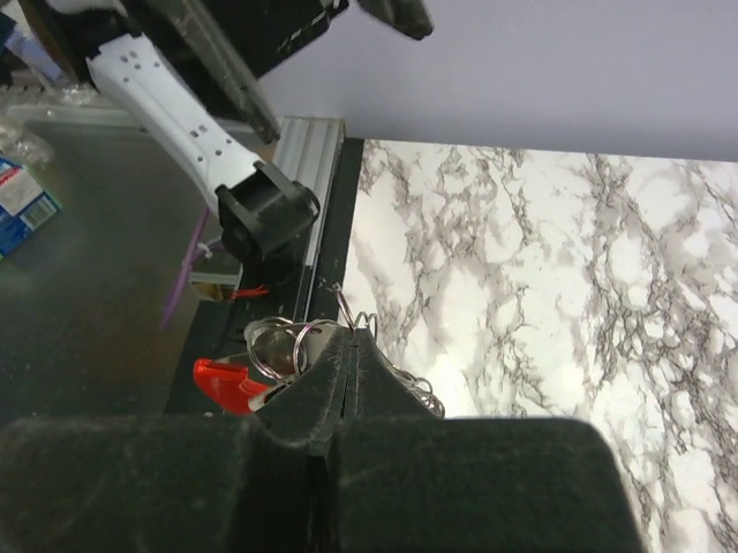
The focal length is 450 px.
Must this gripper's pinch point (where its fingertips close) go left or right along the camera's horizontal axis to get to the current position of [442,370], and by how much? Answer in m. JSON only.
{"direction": "right", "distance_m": 0.081}

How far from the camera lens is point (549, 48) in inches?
23.21

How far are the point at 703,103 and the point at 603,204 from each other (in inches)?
8.37

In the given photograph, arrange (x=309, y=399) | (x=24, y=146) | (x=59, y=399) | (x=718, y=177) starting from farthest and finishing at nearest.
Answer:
(x=718, y=177) > (x=24, y=146) > (x=59, y=399) > (x=309, y=399)

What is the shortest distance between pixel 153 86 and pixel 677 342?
2.004ft

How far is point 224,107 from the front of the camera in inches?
6.68

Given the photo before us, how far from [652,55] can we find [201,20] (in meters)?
0.66

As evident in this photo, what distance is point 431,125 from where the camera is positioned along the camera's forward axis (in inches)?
27.73

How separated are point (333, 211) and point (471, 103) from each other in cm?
26.5

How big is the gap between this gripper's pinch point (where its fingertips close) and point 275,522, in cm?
10.2

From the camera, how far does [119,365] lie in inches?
19.09

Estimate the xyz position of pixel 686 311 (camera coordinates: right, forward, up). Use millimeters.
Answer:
(367, 522, -38)

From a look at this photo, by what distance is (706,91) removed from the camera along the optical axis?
2.025 ft

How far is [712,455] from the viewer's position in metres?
0.43

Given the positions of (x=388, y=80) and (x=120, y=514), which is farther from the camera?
(x=388, y=80)

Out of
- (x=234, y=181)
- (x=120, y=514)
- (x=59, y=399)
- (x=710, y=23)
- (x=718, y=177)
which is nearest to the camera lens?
(x=120, y=514)

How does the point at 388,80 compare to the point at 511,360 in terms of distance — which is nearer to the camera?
the point at 511,360

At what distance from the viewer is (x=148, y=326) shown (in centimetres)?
51.1

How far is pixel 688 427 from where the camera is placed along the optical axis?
0.45 metres

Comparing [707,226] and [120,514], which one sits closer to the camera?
[120,514]

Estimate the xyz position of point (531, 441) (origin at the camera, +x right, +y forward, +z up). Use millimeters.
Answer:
(12, 33, -12)

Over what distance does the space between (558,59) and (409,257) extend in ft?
1.10

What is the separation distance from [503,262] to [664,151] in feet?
1.22

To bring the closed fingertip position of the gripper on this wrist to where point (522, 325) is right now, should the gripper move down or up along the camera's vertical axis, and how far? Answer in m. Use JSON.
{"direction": "down", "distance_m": 0.033}

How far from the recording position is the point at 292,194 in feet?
1.45

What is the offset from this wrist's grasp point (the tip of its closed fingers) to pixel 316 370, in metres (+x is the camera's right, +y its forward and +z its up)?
(-0.007, -0.043, -0.002)

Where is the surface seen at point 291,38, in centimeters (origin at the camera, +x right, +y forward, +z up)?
(-3.1, 17.5, 9.4)
